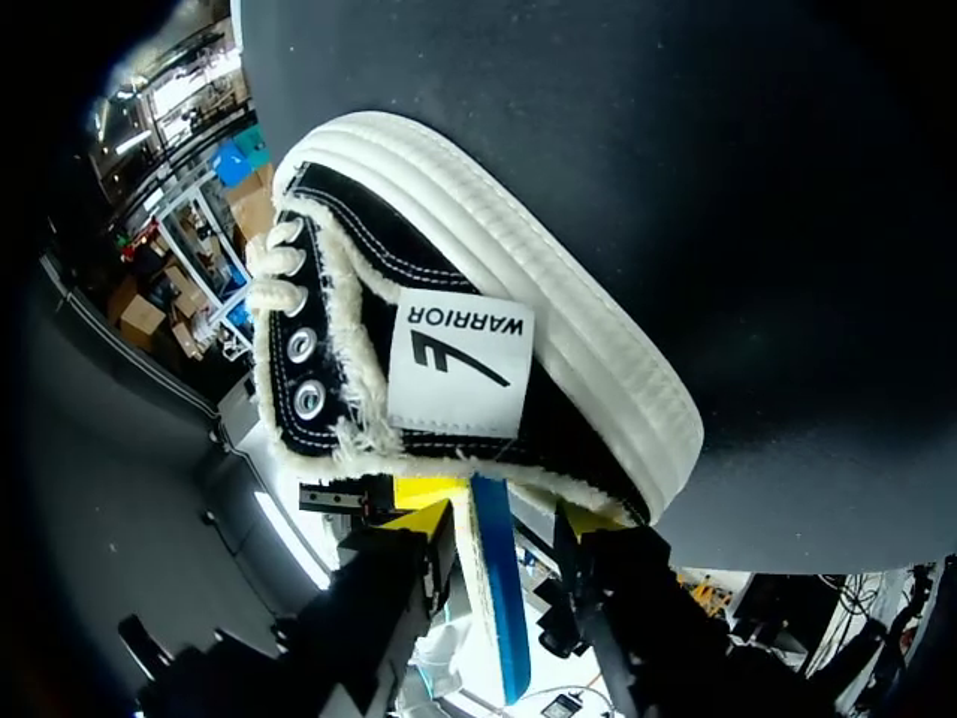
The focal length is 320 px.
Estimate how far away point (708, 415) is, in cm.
9.1
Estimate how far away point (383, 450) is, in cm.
7.1
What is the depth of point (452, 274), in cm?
8.4
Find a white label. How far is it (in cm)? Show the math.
Location: (459, 365)
Edges: (453, 434), (467, 294)
Size in pixels = sqrt((467 - 453)^2 + (434 - 294)^2) = 141 px
Real size ≈ 3.4 cm
Depth = focal length * real size / size in pixels = 320 * 3.4 / 141 = 7.7 cm
